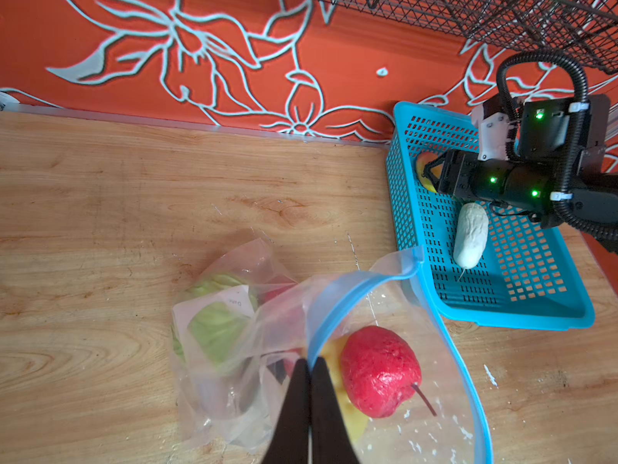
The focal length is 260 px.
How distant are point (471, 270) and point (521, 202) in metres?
0.176

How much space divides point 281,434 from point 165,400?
313mm

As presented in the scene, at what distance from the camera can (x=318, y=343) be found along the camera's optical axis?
0.092m

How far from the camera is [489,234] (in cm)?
51.1

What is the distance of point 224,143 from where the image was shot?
464mm

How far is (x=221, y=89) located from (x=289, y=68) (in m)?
0.121

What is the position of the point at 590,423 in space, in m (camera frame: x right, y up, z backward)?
(0.433, -0.275, -0.410)

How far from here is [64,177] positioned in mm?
372

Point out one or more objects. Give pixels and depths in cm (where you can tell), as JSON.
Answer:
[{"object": "blue zipper", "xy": [341, 296]}, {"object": "red strawberry", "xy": [378, 372], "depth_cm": 18.3}, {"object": "clear zip-top bag", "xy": [237, 393]}, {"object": "yellow fruit", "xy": [353, 418]}, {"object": "green cabbage", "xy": [216, 325]}]

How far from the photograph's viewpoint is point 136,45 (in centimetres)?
36.6

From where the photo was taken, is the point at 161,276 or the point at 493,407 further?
the point at 493,407

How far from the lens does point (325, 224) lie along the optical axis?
0.445 m

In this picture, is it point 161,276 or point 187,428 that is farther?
point 161,276

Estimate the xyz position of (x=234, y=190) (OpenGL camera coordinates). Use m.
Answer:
(-0.124, 0.066, -0.431)

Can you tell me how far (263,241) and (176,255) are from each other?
12.3 cm

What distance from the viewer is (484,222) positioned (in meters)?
0.464

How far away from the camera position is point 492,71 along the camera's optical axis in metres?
0.463

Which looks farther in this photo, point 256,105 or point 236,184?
point 256,105
